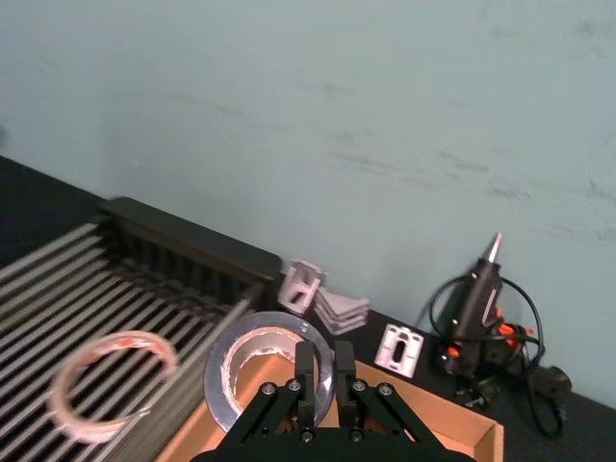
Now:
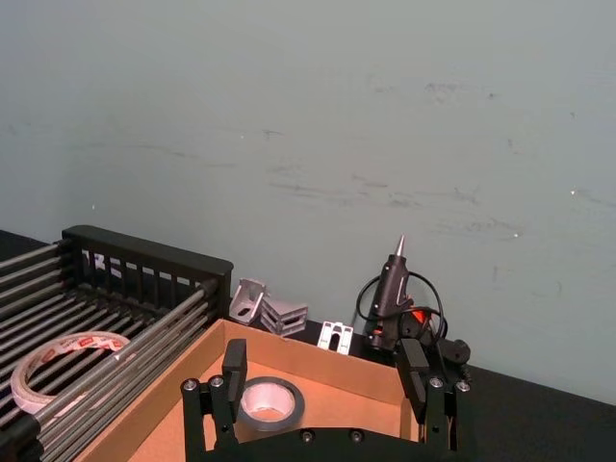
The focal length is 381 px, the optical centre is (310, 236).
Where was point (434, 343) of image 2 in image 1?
[525, 375]
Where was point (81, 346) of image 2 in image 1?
[123, 346]
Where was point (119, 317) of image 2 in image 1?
[162, 305]
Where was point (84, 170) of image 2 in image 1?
[121, 123]
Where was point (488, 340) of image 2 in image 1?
[594, 365]
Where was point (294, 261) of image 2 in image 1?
[356, 246]
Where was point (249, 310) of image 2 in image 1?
[303, 295]
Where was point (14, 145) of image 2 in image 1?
[50, 91]
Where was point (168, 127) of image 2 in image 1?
[208, 77]
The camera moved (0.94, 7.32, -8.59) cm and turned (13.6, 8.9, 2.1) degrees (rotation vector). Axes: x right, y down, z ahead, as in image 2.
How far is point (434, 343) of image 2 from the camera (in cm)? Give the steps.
Same point in image 1: (525, 375)
Lens distortion: small
Corrected for the turn = (525, 375) rotated by (-13.6, -8.9, -2.1) degrees = (479, 466)
Disparity in y = 466 − 343 = 123 px
Pixels from centre = 466 − 236 = 230 px
Depth = (focal length × move down − pixels from centre × move ahead) ÷ disparity = (381 × 7.32 − 230 × (-8.59)) ÷ 123 = (2788.92 − (-1975.7)) ÷ 123 = 4764.62 ÷ 123 = 38.7 cm
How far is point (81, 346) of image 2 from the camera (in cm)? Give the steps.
Same point in image 1: (123, 346)
Lens distortion: small
Corrected for the turn = (123, 346) rotated by (-13.6, -8.9, -2.1) degrees = (22, 482)
Disparity in y = 482 − 346 = 136 px
Pixels from centre = 482 − 236 = 246 px
Depth = (focal length × move down − pixels from centre × move ahead) ÷ disparity = (381 × 7.32 − 246 × (-8.59)) ÷ 136 = (2788.92 − (-2113.14)) ÷ 136 = 4902.06 ÷ 136 = 36.0 cm
